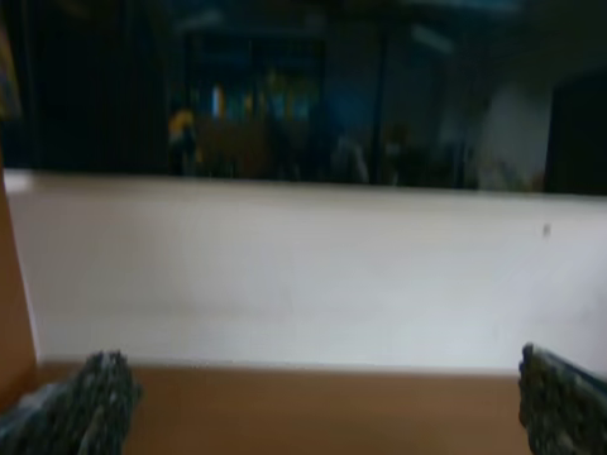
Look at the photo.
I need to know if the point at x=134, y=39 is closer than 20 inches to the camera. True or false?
false
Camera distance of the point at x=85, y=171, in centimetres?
about 88.7 centimetres
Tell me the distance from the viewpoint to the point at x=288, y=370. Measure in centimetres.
about 87.4 centimetres
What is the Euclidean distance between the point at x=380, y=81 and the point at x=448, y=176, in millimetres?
about 242 millimetres
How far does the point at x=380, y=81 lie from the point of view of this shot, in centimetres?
about 82.5 centimetres
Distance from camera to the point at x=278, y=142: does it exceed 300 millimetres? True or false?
true
